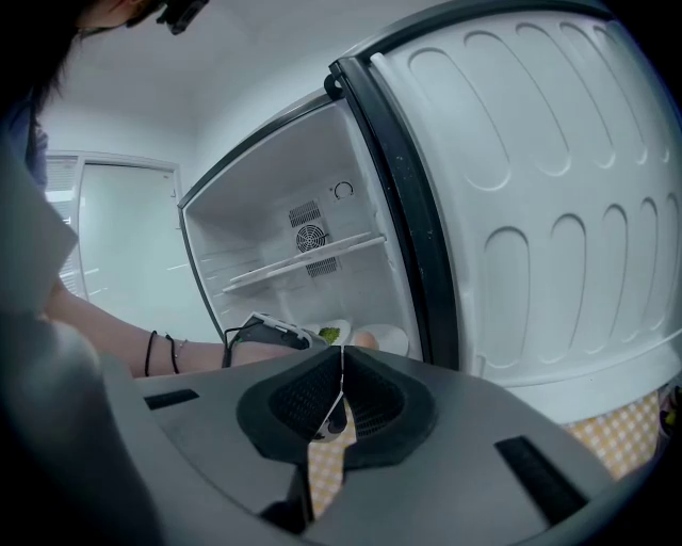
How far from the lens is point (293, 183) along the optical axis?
34.2cm

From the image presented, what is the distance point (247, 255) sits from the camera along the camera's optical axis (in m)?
0.409

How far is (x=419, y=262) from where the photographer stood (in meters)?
0.132

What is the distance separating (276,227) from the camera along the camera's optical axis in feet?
1.424

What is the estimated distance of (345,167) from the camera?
12.90 inches

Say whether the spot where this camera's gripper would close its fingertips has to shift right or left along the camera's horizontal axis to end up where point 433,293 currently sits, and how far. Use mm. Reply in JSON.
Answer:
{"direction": "right", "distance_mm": 88}

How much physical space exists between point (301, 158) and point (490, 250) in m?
0.307

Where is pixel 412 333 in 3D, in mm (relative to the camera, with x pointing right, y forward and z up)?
(97, 206, -88)

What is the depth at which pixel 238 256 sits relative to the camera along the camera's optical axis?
14.79 inches

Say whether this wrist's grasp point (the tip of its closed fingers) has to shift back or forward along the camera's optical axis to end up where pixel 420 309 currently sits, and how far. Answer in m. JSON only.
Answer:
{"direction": "forward", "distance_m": 0.054}

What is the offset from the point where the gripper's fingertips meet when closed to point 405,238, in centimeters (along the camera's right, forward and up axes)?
(6.5, 3.7, 8.2)

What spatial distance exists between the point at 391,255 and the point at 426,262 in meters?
0.075

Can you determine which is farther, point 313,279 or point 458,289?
point 313,279

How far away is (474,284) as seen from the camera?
110mm

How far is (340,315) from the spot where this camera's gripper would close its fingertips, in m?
0.349

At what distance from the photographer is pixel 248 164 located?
22.0cm

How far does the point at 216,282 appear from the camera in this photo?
0.996 ft

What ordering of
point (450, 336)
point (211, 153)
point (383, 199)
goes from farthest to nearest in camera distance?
1. point (211, 153)
2. point (383, 199)
3. point (450, 336)

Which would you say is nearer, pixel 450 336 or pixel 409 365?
pixel 409 365

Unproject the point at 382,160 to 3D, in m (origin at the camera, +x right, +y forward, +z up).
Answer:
(0.035, 0.125, 0.096)

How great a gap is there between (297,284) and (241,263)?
0.166m

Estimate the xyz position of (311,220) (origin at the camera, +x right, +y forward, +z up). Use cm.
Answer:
(-8.1, 40.7, 13.0)

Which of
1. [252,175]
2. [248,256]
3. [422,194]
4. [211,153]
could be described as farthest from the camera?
[211,153]

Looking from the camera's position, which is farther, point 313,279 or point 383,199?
point 313,279

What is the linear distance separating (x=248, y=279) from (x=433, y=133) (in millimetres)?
341

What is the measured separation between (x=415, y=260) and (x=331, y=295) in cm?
32.9
